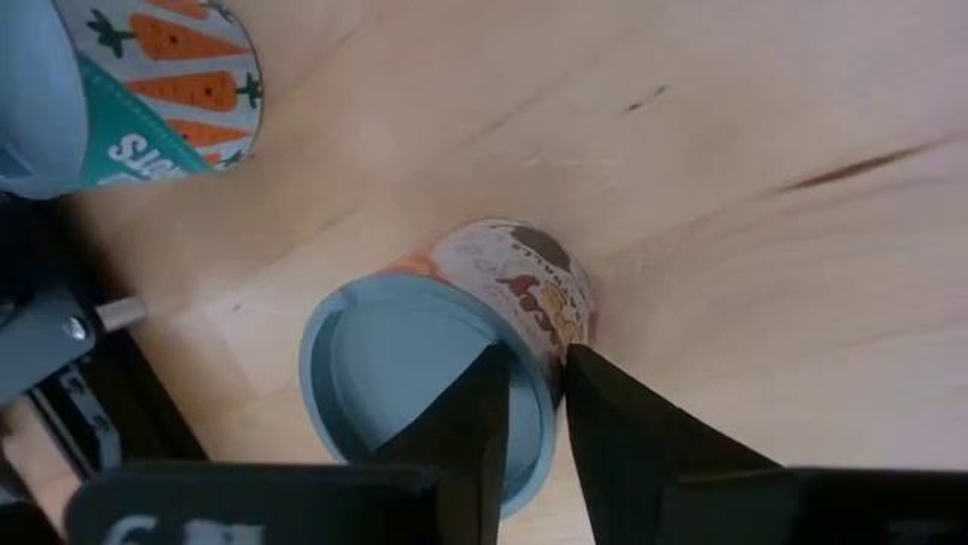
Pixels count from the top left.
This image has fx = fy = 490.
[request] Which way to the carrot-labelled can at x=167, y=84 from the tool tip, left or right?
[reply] Left.
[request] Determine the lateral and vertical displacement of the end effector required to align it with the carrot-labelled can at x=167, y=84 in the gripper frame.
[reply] 10.2 centimetres left / 6.0 centimetres up.
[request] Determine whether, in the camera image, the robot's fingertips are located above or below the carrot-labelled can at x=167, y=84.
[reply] Below.
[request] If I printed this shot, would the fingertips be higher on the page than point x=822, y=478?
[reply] Yes.
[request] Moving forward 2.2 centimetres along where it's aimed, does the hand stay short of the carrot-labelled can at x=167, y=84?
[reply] Yes.
